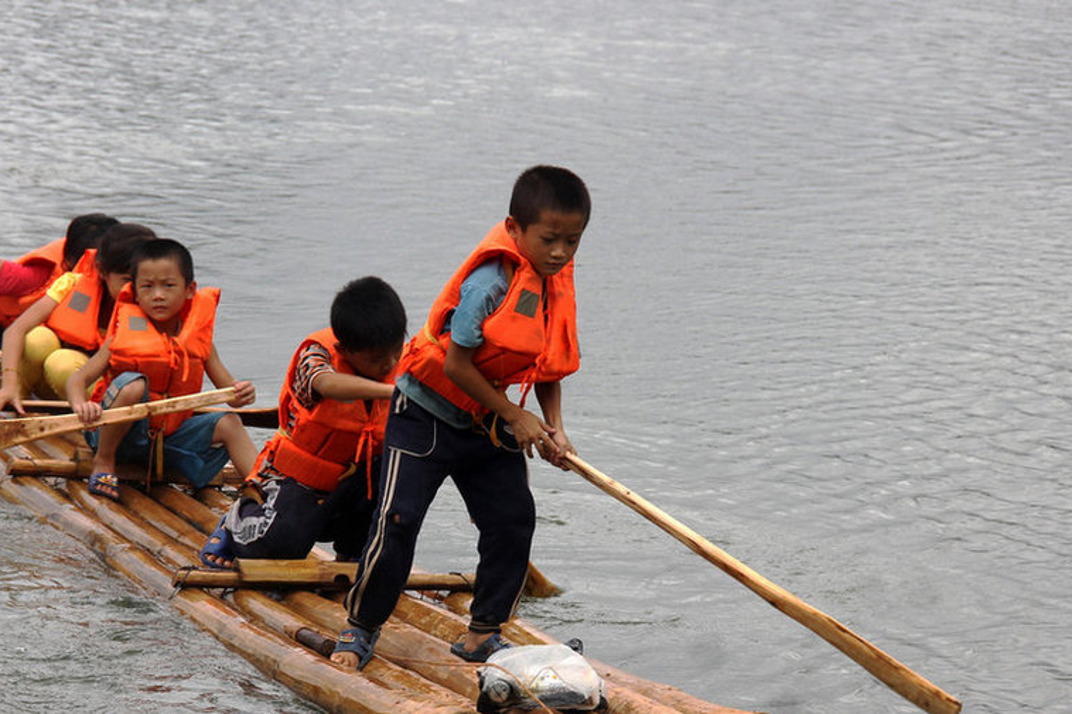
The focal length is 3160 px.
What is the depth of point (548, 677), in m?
9.453
